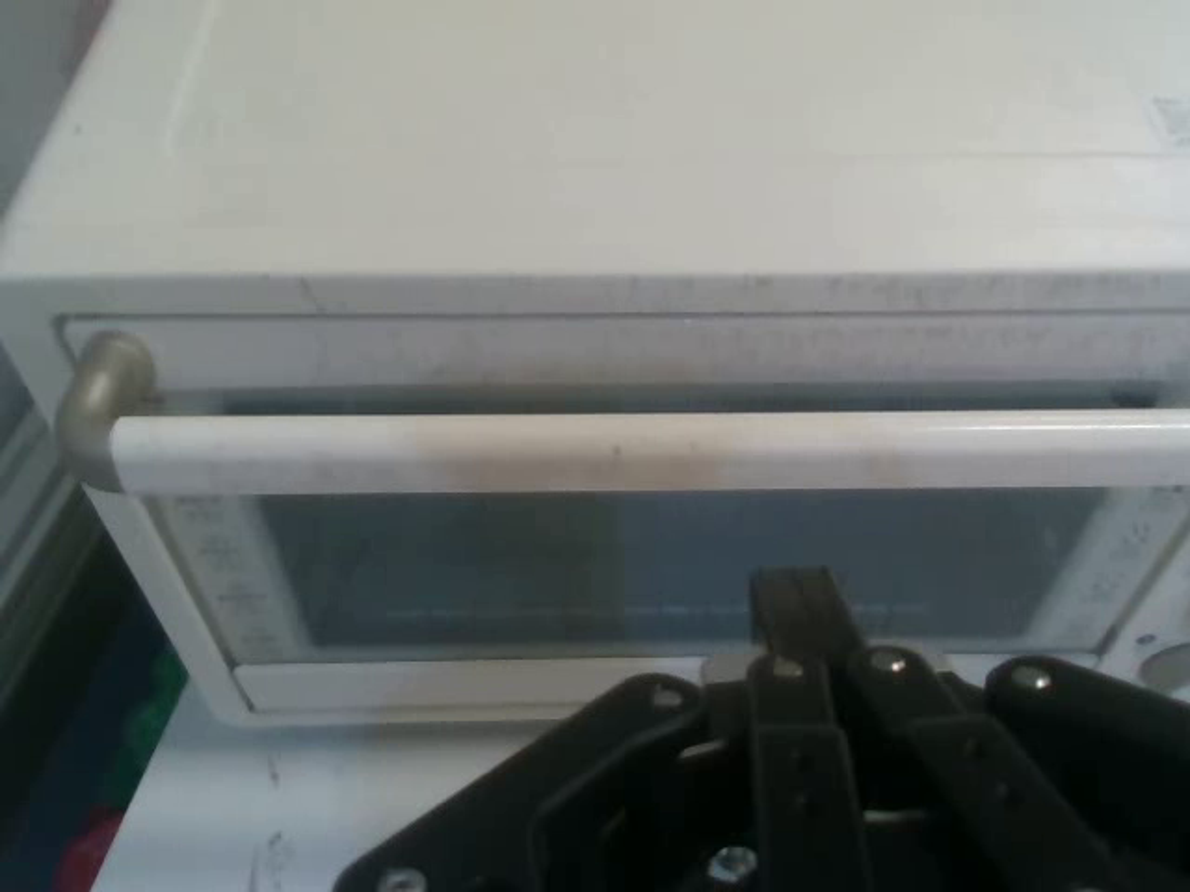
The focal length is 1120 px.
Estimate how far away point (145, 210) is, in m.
0.347
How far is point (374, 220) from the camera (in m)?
0.348
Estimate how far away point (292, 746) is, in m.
0.571
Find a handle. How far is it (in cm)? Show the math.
Pixel: (634, 452)
Opposite edges: (59, 409), (1148, 486)
Size in the image = √((1148 − 59)² + (486 − 409)²) = 1092 px
Real size ≈ 31.5 cm
Depth = focal length × real size / size in the image = 1120 × 31.5 / 1092 = 32.3 cm
